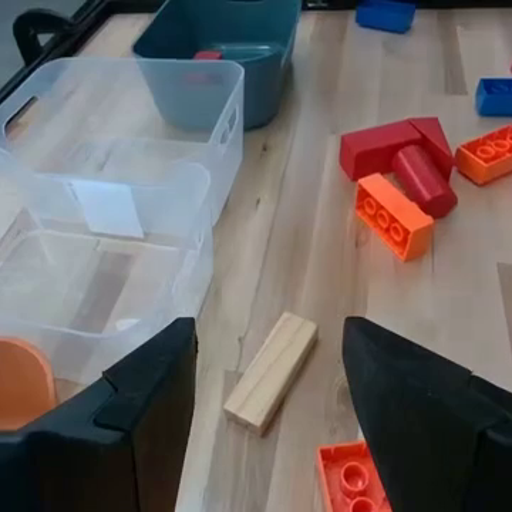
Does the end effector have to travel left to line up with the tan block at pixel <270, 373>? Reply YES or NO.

NO

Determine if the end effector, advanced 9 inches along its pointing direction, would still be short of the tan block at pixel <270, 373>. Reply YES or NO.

NO

